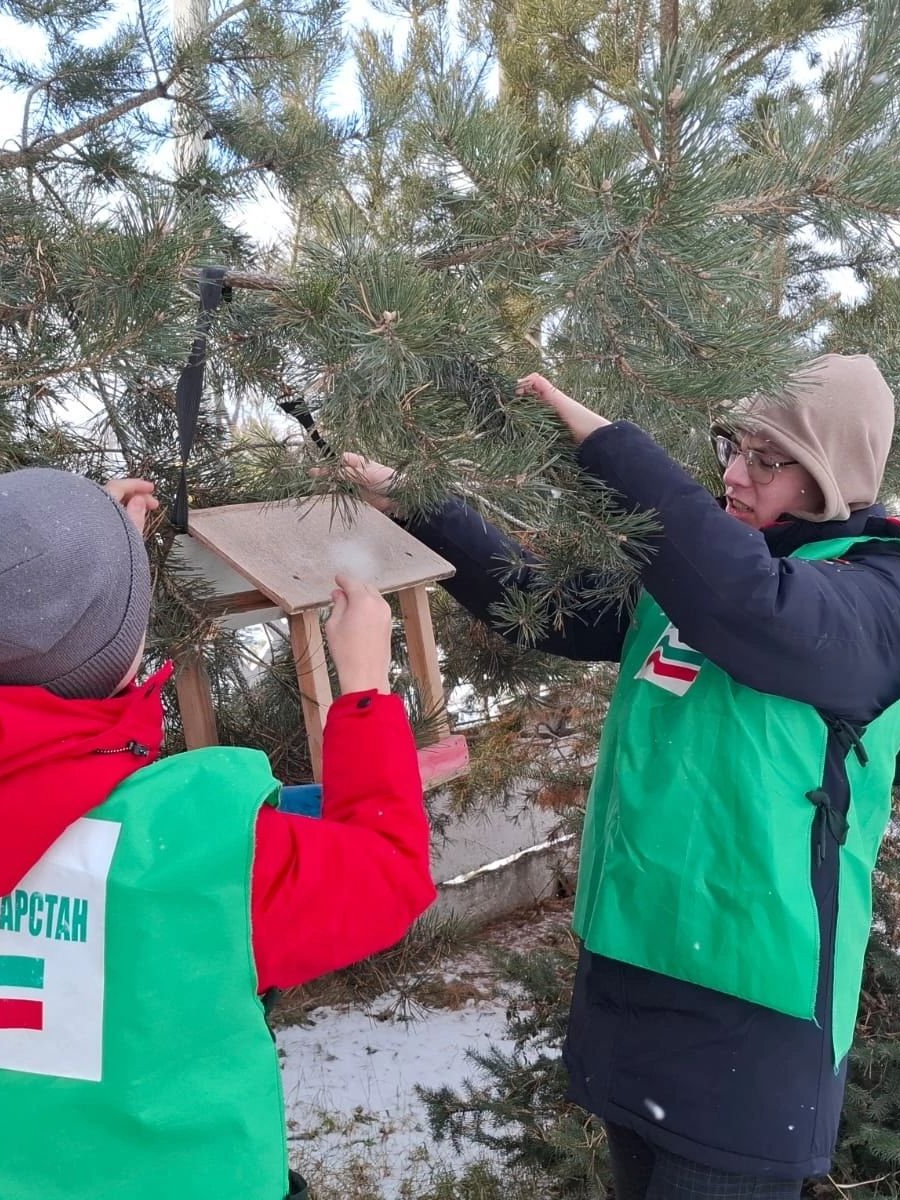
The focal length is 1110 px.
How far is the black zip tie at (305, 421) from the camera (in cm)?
131.5
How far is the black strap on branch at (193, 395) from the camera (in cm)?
122.6
